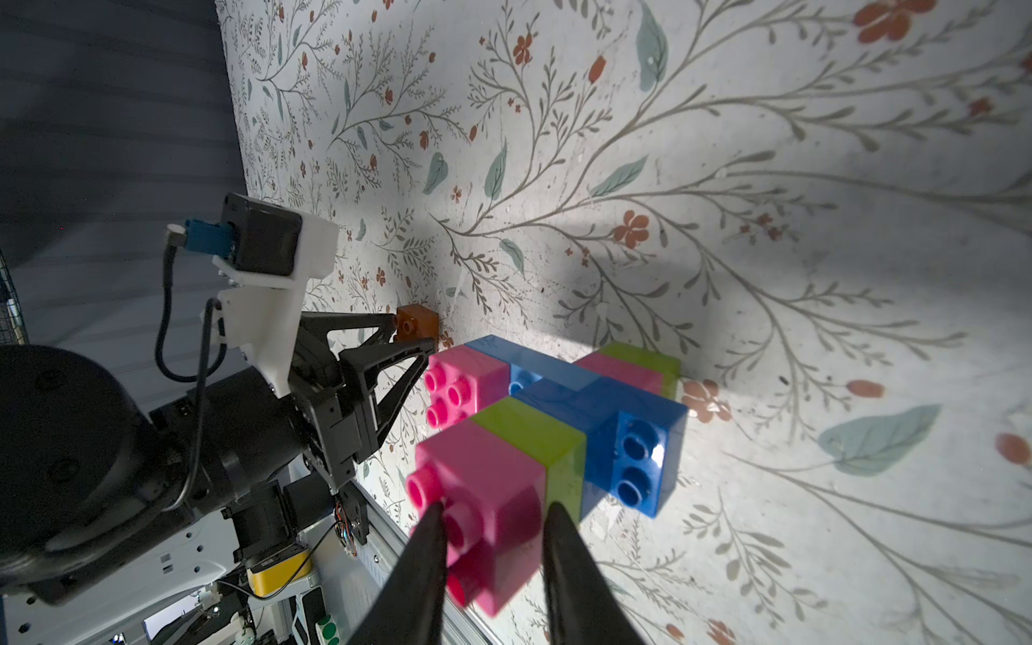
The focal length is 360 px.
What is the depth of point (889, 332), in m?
0.112
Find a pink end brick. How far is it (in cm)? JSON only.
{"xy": [467, 377], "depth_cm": 14.3}
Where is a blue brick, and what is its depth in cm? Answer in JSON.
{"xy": [532, 366], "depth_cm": 14.8}
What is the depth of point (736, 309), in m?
0.140
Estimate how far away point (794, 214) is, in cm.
12.3
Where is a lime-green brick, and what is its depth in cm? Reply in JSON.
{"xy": [550, 442], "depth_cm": 10.2}
